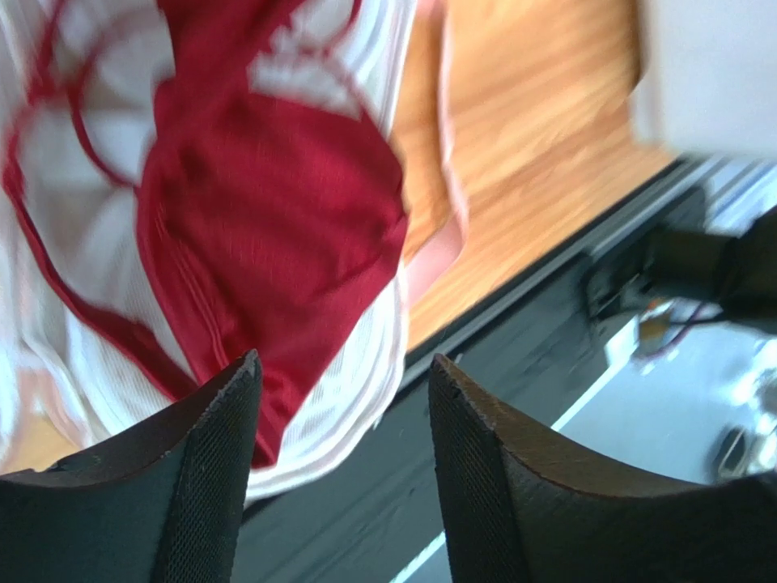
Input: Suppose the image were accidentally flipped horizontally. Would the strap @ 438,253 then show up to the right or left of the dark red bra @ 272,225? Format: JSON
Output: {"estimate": "left"}
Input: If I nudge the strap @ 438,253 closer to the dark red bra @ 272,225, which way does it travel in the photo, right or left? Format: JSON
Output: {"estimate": "left"}
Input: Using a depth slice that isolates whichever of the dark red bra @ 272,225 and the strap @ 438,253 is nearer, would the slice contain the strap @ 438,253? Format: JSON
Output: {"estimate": "no"}
